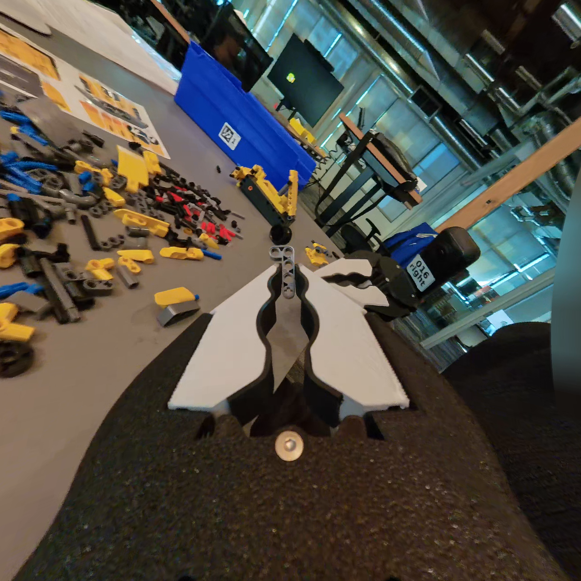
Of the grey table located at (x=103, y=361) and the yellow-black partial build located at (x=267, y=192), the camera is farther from the yellow-black partial build.
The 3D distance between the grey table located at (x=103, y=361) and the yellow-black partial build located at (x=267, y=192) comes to 14 inches.
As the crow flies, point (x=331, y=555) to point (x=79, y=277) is 7 inches.
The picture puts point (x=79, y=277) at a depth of 6 inches.
